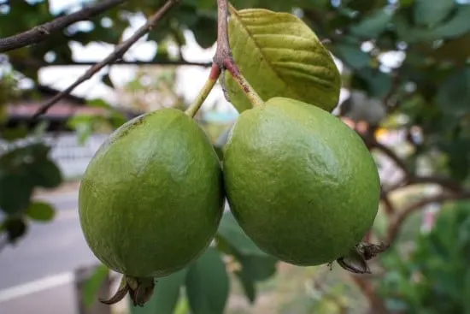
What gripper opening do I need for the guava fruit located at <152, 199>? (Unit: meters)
0.060 meters
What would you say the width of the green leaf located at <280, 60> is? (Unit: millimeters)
Just about 56 millimeters.
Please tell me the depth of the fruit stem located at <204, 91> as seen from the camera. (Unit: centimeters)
Somewhere near 40.0 centimeters.
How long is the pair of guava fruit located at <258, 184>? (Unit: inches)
That's around 4.9 inches.
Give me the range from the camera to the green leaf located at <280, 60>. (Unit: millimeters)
Roughly 455 millimeters from the viewpoint.
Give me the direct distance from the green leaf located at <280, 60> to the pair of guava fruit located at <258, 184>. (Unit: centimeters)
approx 10.6 centimeters
